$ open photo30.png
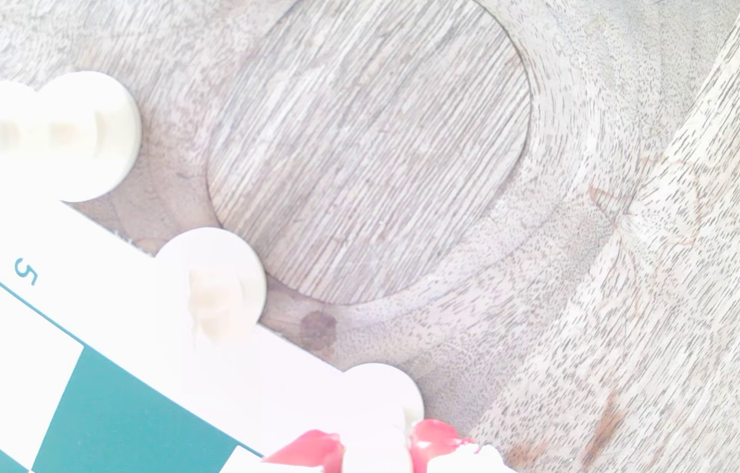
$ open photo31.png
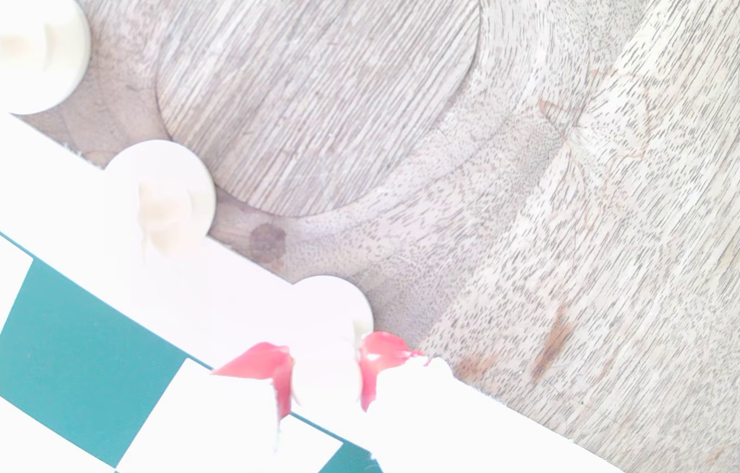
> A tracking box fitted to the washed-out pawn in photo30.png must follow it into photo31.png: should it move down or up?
Up
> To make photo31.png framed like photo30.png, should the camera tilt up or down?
Up
